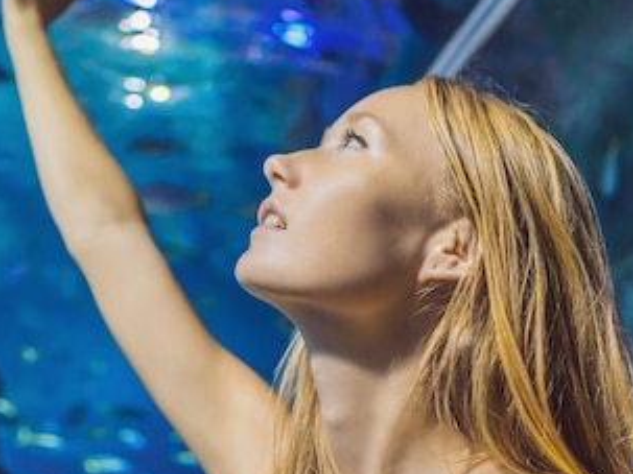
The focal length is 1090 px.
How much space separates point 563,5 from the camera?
455 cm

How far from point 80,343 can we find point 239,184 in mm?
1295

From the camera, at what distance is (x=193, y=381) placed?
1999 millimetres

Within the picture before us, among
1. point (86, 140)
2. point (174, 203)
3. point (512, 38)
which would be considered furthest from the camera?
point (174, 203)

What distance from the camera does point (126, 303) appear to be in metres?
2.05

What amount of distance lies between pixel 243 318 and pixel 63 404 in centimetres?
116

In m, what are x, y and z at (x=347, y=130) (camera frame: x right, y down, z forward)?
(0.05, -0.18, 1.80)

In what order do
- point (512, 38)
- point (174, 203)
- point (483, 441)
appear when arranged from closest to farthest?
1. point (483, 441)
2. point (512, 38)
3. point (174, 203)

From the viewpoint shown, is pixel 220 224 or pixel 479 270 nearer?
pixel 479 270

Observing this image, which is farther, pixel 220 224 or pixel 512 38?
pixel 220 224

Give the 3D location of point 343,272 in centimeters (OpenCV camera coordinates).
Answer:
(4, 5, 165)

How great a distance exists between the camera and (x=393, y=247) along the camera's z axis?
5.55 ft

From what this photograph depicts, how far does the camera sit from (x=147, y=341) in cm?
202

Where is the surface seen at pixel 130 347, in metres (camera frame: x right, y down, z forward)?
(-0.35, 0.21, 2.04)

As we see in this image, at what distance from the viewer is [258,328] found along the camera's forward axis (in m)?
6.20

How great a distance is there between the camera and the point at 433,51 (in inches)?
190

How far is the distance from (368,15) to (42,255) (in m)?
2.28

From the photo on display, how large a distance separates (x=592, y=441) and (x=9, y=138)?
4434 mm

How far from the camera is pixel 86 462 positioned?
6349mm

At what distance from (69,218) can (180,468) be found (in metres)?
4.63

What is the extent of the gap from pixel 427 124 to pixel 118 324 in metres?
0.72

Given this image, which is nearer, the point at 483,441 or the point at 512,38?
the point at 483,441

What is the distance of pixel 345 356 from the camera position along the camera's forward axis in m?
1.74
